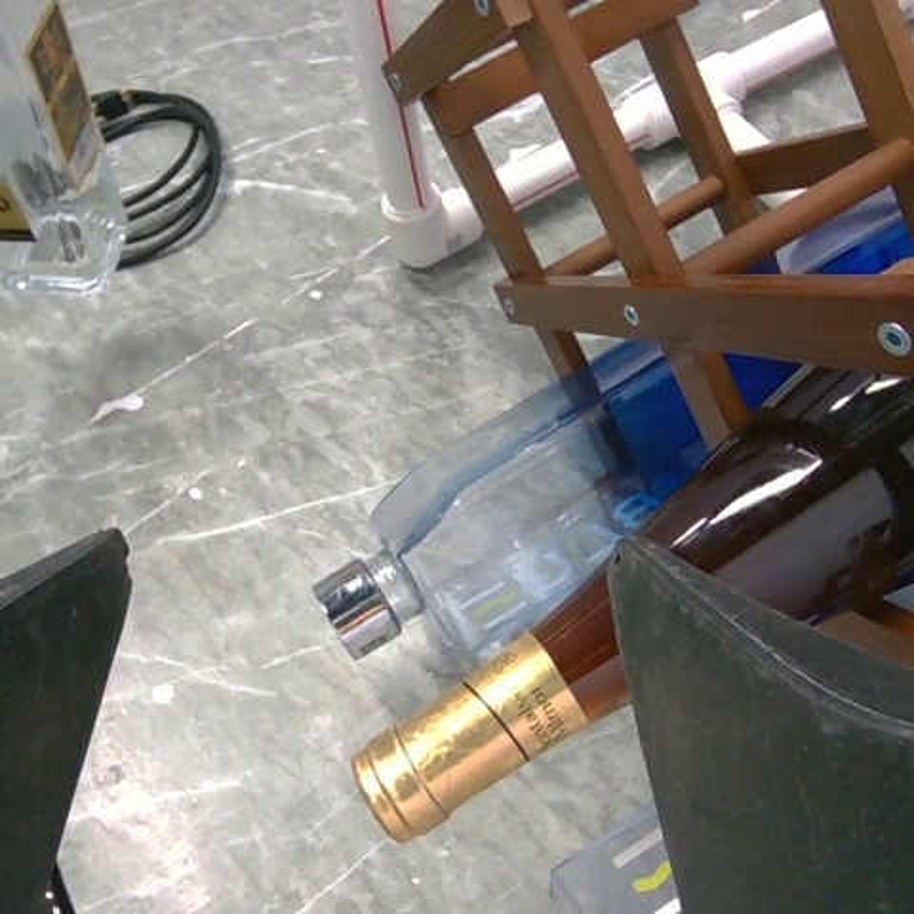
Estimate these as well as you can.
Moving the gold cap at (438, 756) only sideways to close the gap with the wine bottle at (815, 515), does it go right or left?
right

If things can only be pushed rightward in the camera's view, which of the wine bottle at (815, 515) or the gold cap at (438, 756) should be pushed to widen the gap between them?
the wine bottle

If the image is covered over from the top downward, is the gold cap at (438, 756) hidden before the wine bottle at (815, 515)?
no

